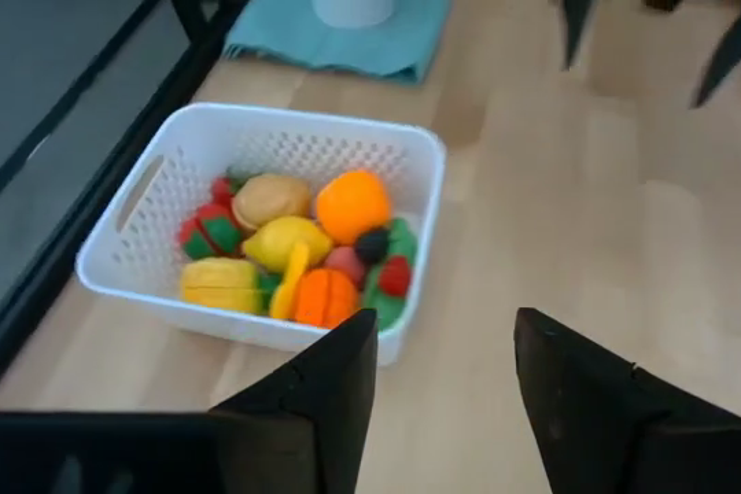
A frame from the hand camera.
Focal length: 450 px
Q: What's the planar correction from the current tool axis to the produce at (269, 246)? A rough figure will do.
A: The alignment correction needed for the produce at (269, 246) in the end effector's frame is 11 cm left and 4 cm down.
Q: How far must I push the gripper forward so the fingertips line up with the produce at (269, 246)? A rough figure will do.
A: To be level with the produce at (269, 246), the gripper must still advance 19 cm.
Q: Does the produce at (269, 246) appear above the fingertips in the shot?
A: Yes.
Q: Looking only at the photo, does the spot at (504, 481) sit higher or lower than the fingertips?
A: The spot at (504, 481) is lower in the photo.
